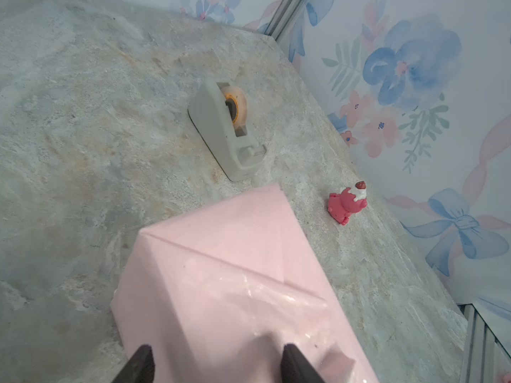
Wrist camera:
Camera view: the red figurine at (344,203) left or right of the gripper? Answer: Right, I think.
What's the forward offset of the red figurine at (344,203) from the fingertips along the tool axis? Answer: About 10.6in along the axis.
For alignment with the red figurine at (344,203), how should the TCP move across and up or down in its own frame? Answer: Shift 7.4in right and 2.3in down.
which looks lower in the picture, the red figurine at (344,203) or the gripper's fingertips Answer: In the picture, the gripper's fingertips appear lower than the red figurine at (344,203).
